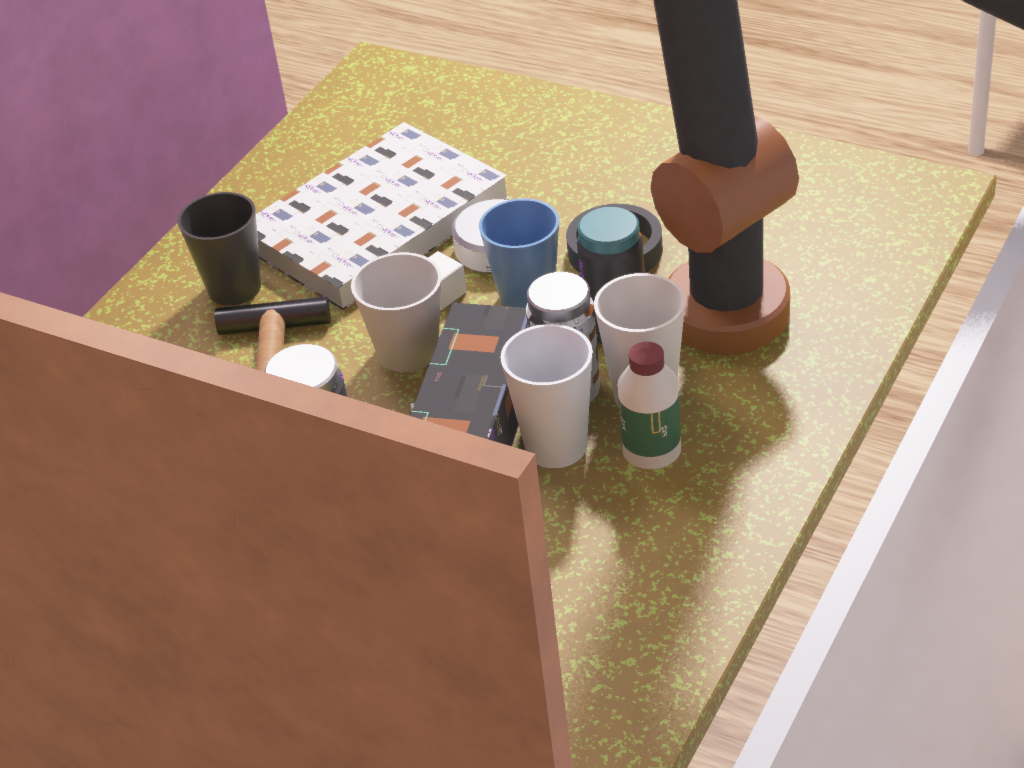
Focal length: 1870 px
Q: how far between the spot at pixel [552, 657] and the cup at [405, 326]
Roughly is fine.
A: Around 2 ft
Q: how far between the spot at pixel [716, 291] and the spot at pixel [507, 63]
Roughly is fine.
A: Around 7 ft
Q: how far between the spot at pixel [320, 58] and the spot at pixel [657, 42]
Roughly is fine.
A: Around 2 ft
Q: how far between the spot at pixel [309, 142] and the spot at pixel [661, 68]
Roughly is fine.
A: Around 6 ft
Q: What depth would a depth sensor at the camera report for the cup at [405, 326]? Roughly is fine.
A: Around 6 ft
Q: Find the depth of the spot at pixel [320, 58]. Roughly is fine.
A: Around 12 ft
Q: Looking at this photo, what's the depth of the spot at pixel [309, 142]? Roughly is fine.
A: Around 7 ft
